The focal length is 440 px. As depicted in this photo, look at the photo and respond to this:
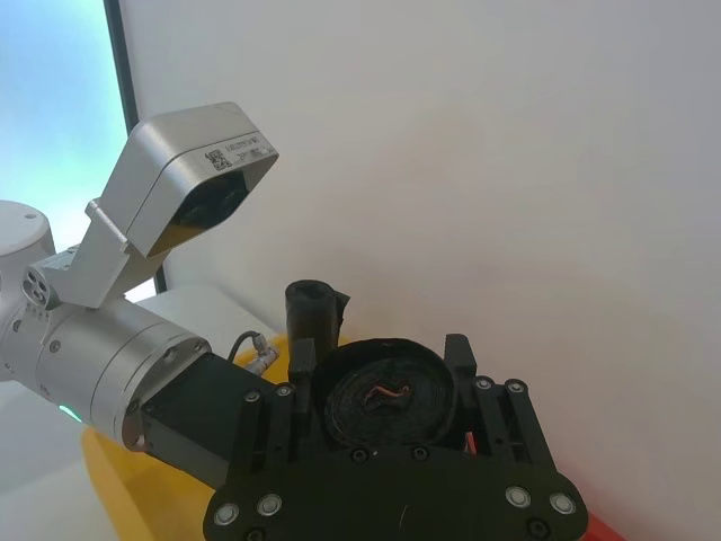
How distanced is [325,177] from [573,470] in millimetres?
327

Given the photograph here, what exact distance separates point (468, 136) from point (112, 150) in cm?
52.2

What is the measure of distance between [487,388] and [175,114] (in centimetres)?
12.3

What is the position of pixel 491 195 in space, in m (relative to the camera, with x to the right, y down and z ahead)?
(0.092, -0.053, 0.314)

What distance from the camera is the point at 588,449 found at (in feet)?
1.06

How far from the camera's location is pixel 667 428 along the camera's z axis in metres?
0.28

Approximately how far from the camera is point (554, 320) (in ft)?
1.02

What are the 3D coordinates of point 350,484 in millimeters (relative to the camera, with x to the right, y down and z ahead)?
(-3, 52, 107)

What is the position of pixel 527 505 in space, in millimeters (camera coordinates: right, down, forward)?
(38, 54, 101)

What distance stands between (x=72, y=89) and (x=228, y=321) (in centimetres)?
35.4

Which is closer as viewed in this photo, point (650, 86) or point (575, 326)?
point (650, 86)

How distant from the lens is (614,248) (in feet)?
0.88

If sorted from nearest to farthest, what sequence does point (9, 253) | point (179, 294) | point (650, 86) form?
point (9, 253)
point (650, 86)
point (179, 294)

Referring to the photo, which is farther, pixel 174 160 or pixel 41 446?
pixel 41 446

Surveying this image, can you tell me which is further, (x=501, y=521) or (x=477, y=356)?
(x=477, y=356)

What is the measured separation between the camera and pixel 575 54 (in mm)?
252

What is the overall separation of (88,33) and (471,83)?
501mm

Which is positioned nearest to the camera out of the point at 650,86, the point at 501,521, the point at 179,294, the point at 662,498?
the point at 501,521

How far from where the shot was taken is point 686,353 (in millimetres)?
257

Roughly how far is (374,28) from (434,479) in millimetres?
327

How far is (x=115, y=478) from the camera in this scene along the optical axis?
30.3 centimetres

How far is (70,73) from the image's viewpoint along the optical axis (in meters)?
0.55

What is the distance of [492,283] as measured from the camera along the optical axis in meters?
0.34
